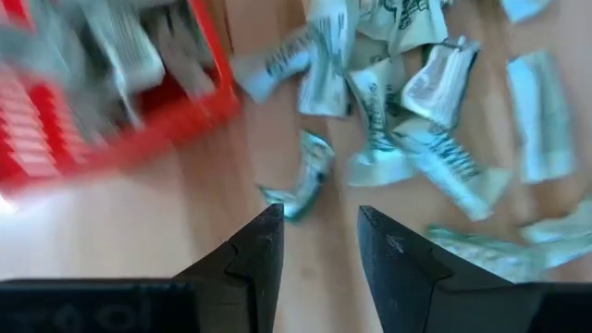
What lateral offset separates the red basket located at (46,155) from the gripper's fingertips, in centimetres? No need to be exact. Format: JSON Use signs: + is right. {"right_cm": -13}
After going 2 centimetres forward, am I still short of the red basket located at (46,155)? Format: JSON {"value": true}
